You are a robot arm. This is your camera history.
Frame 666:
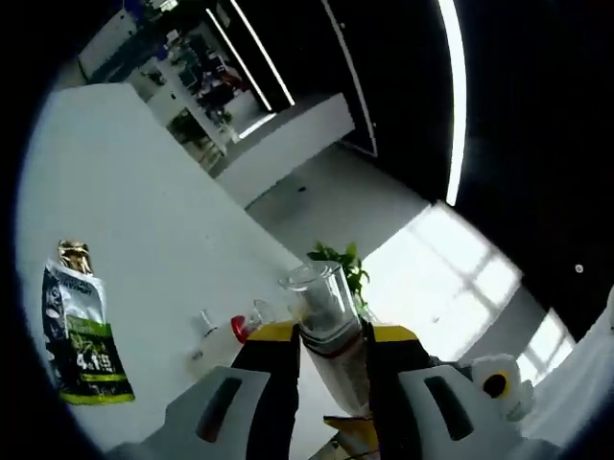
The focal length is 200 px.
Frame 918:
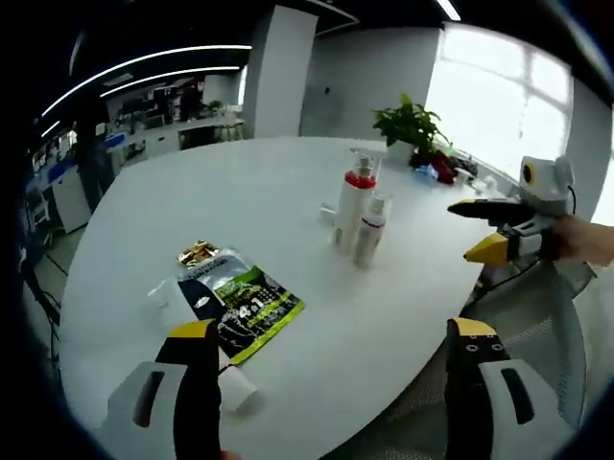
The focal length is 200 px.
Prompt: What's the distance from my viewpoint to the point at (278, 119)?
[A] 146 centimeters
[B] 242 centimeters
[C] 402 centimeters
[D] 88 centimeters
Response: B

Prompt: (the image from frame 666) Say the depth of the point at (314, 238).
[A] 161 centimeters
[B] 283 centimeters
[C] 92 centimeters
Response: B

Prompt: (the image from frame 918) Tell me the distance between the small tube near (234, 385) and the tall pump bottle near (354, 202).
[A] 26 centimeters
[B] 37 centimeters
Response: A

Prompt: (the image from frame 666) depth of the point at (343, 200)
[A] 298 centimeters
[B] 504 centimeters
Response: A

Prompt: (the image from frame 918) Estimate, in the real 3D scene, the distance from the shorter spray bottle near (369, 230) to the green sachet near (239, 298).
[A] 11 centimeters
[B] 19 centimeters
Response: B

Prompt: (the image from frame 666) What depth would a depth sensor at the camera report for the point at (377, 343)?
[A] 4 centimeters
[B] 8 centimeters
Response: B

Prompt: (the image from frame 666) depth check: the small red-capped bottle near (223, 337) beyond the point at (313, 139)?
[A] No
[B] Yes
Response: A

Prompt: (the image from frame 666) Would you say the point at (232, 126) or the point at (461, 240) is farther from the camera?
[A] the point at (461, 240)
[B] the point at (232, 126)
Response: B

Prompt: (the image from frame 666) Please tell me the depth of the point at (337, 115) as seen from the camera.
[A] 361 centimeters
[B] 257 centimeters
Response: B

